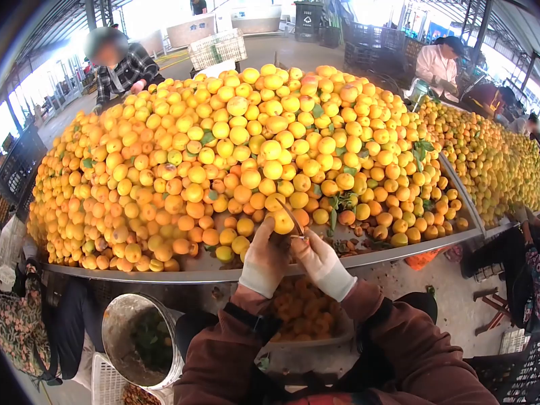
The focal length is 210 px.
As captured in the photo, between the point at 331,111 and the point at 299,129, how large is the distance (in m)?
0.12

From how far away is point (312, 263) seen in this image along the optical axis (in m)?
0.31

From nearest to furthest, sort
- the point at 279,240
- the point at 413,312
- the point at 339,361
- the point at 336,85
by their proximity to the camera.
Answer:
the point at 413,312
the point at 279,240
the point at 336,85
the point at 339,361

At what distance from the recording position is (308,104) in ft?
1.72

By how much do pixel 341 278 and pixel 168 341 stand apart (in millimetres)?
655

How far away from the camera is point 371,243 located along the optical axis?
1.647 ft

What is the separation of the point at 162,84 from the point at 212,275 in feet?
2.46

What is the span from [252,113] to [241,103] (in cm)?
5.6

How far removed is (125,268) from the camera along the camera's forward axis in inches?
17.04

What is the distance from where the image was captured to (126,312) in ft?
1.78

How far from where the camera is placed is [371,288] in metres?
0.29

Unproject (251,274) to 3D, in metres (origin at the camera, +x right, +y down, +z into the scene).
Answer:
(-0.031, 0.117, 0.325)

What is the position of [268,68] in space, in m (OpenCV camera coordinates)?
(-0.012, -0.399, 0.527)

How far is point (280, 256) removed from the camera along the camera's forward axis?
383 millimetres

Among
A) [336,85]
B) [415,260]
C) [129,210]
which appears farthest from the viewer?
[415,260]

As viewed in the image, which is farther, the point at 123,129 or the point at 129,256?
the point at 123,129

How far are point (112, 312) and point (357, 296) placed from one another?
746mm

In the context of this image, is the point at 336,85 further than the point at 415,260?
No

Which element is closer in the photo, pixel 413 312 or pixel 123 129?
pixel 413 312

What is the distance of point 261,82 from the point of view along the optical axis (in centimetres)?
54.6

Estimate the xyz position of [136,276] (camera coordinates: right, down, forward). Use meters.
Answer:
(-0.352, 0.181, 0.433)

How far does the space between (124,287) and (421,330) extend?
1.22 meters

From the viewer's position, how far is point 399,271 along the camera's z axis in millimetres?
812
